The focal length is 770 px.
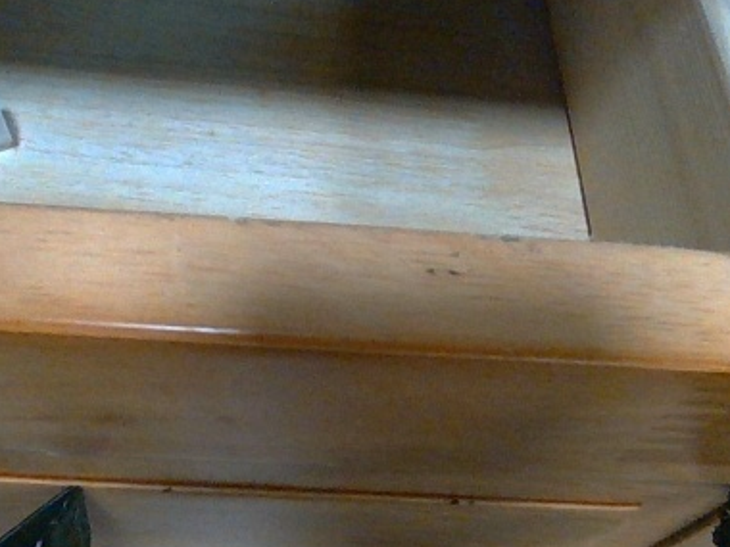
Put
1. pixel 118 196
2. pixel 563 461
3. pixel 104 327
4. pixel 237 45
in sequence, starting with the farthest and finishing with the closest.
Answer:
pixel 237 45
pixel 118 196
pixel 563 461
pixel 104 327

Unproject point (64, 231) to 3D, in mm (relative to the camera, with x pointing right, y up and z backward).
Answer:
(-28, 4, -69)

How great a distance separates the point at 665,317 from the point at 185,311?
44 mm

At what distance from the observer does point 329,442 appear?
0.271 ft

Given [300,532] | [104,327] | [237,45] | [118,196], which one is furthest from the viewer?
[237,45]

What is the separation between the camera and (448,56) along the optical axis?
25.0cm

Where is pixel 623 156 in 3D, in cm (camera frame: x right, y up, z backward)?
(6.3, 2.8, -19.2)

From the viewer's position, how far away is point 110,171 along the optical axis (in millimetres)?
209

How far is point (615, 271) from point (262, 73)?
7.21 inches

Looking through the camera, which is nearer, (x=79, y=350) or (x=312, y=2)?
(x=79, y=350)

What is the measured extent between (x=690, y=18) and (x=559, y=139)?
0.077 m

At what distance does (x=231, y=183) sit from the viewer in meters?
0.212

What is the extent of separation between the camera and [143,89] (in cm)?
22.8

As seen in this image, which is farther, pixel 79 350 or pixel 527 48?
pixel 527 48

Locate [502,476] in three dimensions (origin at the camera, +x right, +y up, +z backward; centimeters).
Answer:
(1.6, -2.5, -9.1)

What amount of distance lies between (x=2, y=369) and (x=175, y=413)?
0.017 metres

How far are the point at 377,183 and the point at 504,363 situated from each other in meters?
0.153

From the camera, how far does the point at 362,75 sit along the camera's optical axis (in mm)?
242

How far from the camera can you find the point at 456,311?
6.9 cm

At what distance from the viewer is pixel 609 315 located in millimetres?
71

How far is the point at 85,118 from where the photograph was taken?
0.719 ft
